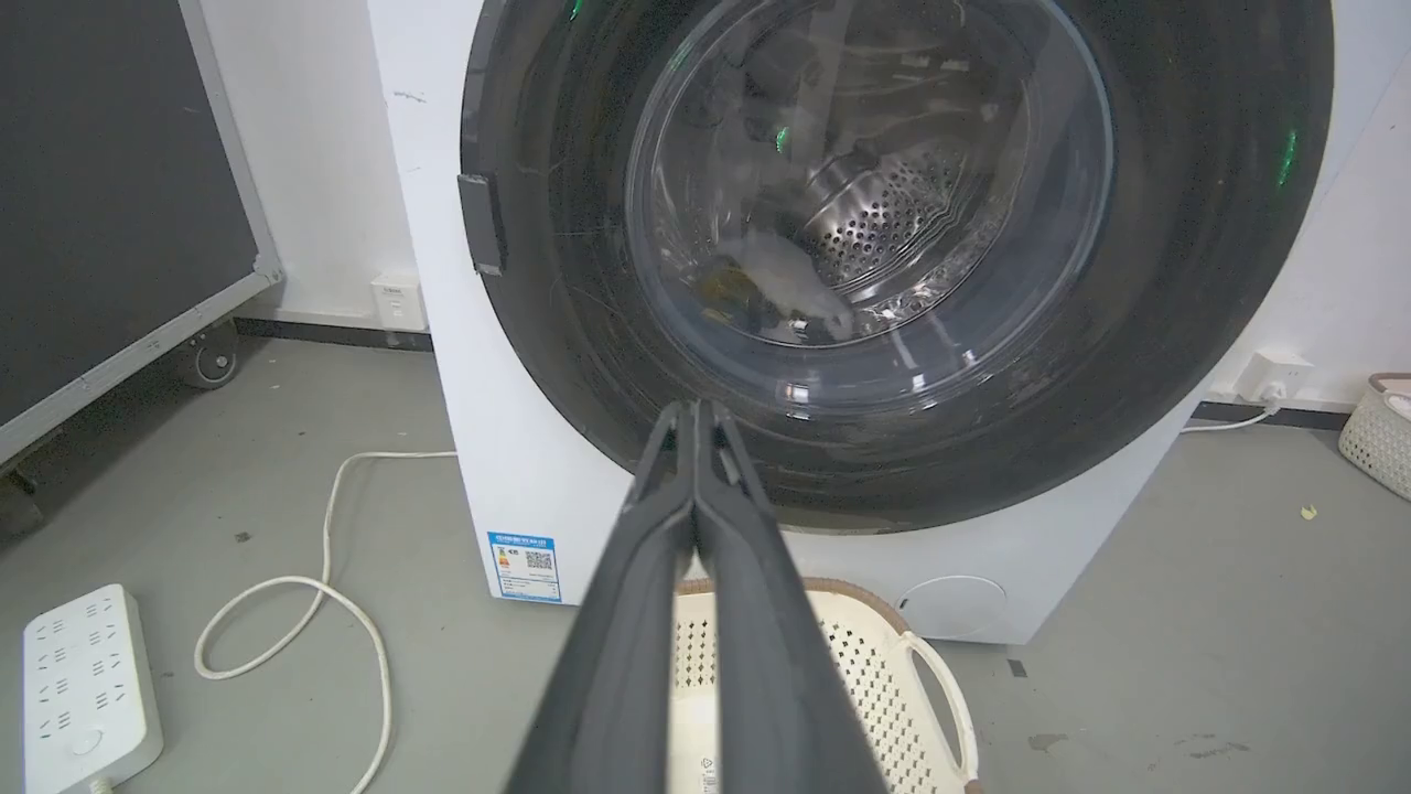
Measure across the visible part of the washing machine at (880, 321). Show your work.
Physical size ≈ 55.1 cm
Endpoints: (430, 321), (1246, 321)
Size in the image = 1246 − 430 = 816 px
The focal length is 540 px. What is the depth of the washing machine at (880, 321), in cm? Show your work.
Depth = focal length × physical size / size in the image = 540 × 55.1 / 816 = 36.5 cm
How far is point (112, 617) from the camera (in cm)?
55.3
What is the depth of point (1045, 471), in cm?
39.6
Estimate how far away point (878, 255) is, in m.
0.405
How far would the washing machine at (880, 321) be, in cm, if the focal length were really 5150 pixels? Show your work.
Depth = focal length × physical size / size in the image = 5150 × 55.1 / 816 = 347.8 cm
